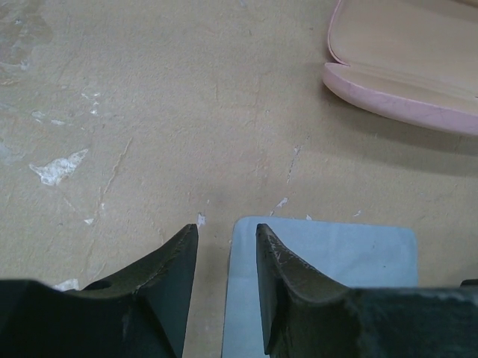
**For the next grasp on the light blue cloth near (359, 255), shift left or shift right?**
Right, no doubt.

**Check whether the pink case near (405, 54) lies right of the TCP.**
Yes

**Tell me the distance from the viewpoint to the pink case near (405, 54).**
8.7 inches, roughly.

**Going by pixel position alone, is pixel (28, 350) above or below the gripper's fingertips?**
In the shot, pixel (28, 350) is below the gripper's fingertips.

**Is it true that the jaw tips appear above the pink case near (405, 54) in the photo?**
No.

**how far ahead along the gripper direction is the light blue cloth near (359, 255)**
0.6 inches more.

